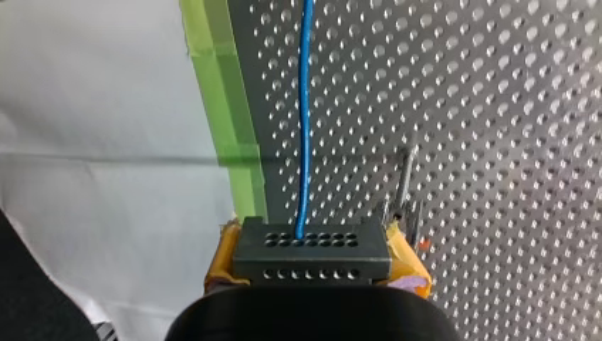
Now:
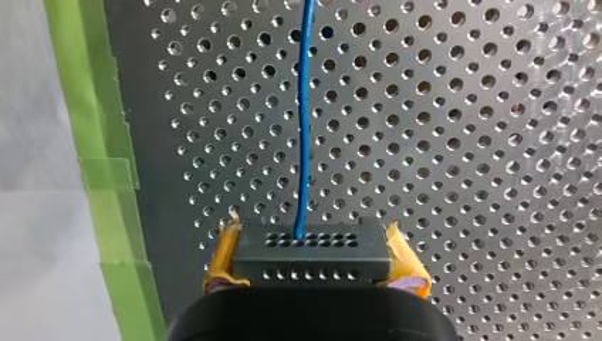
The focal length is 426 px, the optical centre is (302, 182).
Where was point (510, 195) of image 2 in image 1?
out of view
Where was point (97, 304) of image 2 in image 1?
out of view
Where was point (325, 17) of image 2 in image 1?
hidden
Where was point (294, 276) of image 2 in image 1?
moved
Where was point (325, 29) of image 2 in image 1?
hidden
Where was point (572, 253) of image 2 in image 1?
out of view
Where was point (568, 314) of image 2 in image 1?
out of view
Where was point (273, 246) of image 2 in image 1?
on the gripper
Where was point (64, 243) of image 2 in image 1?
out of view
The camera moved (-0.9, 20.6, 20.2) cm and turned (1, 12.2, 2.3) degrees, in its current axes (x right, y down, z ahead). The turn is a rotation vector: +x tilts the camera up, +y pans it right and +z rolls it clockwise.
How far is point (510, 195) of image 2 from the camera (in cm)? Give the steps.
Same point in image 1: out of view, so can't triangulate
Depth ≈ 30.8 cm
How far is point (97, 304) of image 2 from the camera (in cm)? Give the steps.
Same point in image 1: out of view, so can't triangulate
Depth ≈ 37.5 cm
